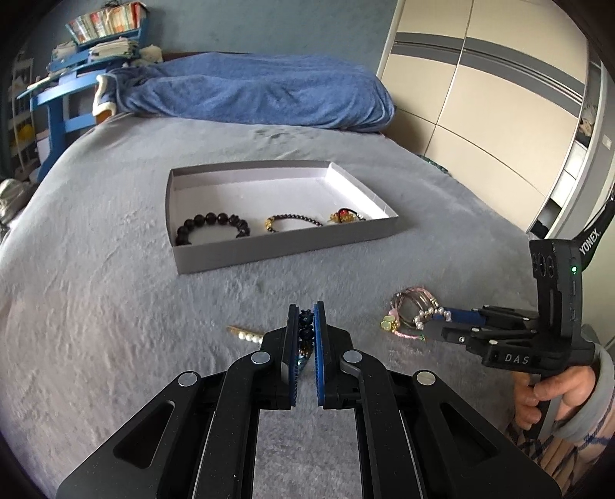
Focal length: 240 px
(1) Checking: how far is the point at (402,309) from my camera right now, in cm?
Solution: 23.7 cm
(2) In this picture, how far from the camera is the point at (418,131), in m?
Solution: 1.441 m
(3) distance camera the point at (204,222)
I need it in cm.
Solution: 26.7 cm
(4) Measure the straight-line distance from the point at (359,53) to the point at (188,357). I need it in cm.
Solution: 226.3 cm
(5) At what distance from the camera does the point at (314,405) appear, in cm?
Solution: 14.6 cm
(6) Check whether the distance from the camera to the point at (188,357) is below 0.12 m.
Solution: no
